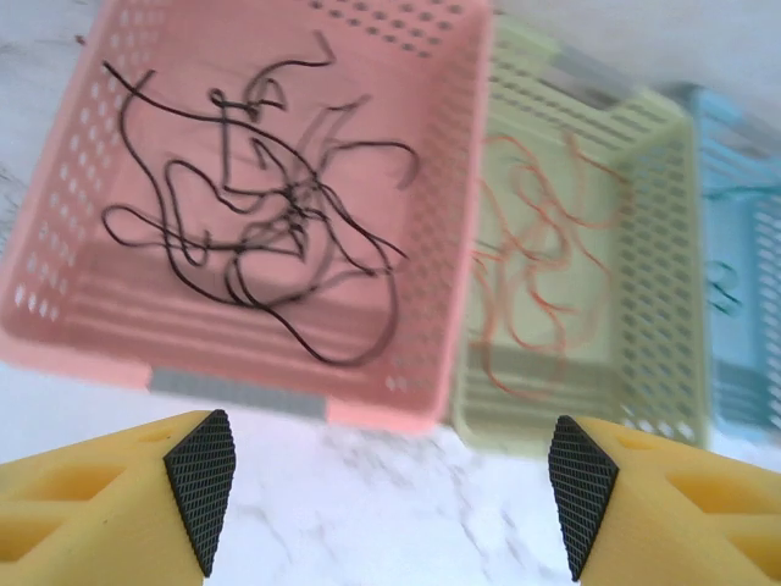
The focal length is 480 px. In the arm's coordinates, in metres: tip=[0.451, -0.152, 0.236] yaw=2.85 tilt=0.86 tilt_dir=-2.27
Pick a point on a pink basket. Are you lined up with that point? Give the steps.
Pink basket: at (458, 220)
Where the gripper would land, going straight down: (242, 422)
Error right in the picture ≈ 0.106 m
Error up in the picture ≈ 0.122 m
Picture right, in the arm's axes = (cos(yaw), sin(yaw)) = (cos(2.85), sin(2.85)) = (-0.958, 0.287)
Picture up, in the arm's axes = (-sin(yaw), cos(yaw)) = (-0.287, -0.958)
Move = error right · picture right + error up · picture up = 0.106 · (-0.958, 0.287) + 0.122 · (-0.287, -0.958) = (-0.137, -0.086) m
Target = tip + move = (0.451, -0.152) + (-0.137, -0.086) = (0.314, -0.238) m
Distance to move = √((-0.137)² + (-0.086)²) = 0.162 m
Lined up (within 0.02 m)? 0.162 ≥ 0.02, so no
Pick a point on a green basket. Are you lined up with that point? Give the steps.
Green basket: at (677, 244)
Where the gripper would land, going straight down: (242, 422)
Error right in the picture ≈ 0.319 m
Error up in the picture ≈ 0.144 m
Picture right, in the arm's axes = (cos(yaw), sin(yaw)) = (cos(2.85), sin(2.85)) = (-0.958, 0.287)
Picture up, in the arm's axes = (-sin(yaw), cos(yaw)) = (-0.287, -0.958)
Move = error right · picture right + error up · picture up = 0.319 · (-0.958, 0.287) + 0.144 · (-0.287, -0.958) = (-0.347, -0.046) m
Target = tip + move = (0.451, -0.152) + (-0.347, -0.046) = (0.104, -0.198) m
Distance to move = √((-0.347)² + (-0.046)²) = 0.350 m
Lined up (within 0.02 m)? 0.350 ≥ 0.02, so no
